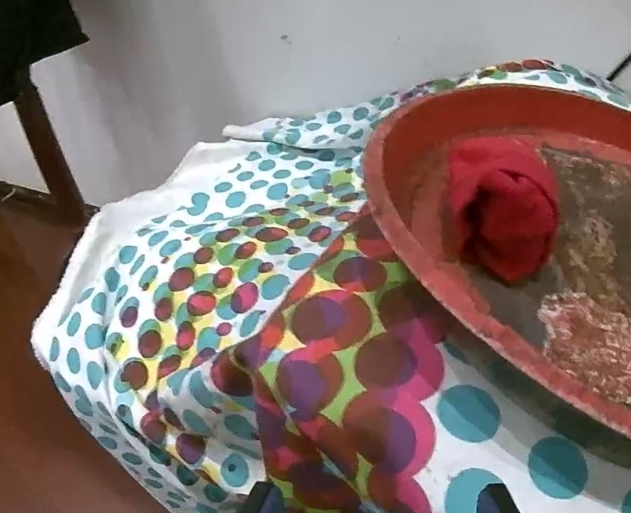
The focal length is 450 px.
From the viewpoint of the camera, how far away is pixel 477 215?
0.622ft

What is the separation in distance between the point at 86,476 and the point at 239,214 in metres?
0.676

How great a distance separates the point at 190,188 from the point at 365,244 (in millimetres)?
397

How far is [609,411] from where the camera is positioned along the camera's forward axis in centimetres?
10.1

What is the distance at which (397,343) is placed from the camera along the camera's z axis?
174 mm

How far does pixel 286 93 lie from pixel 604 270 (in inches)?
23.01

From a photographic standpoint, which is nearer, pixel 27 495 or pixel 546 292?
pixel 546 292

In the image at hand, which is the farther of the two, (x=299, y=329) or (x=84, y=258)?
(x=84, y=258)

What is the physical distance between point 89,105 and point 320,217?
2.911 feet

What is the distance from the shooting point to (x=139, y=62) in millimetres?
805

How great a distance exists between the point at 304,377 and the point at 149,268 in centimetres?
27.2

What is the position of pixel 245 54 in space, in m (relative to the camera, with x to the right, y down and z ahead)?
(-0.121, -0.335, 0.678)

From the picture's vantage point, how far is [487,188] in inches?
6.94

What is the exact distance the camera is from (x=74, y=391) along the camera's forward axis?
366mm

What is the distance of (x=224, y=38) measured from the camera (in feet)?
2.216

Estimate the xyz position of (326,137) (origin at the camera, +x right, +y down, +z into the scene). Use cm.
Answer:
(1.1, -15.8, 58.0)

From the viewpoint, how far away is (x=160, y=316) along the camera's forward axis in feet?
1.157

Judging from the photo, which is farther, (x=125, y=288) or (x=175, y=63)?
(x=175, y=63)

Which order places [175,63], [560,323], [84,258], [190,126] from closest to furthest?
[560,323] → [84,258] → [175,63] → [190,126]

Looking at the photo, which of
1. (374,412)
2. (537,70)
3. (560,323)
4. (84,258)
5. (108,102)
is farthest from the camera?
(108,102)

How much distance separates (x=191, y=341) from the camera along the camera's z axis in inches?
13.03

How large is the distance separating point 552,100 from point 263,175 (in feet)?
1.189

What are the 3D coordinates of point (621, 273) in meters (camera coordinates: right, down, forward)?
(0.160, 0.000, 0.199)
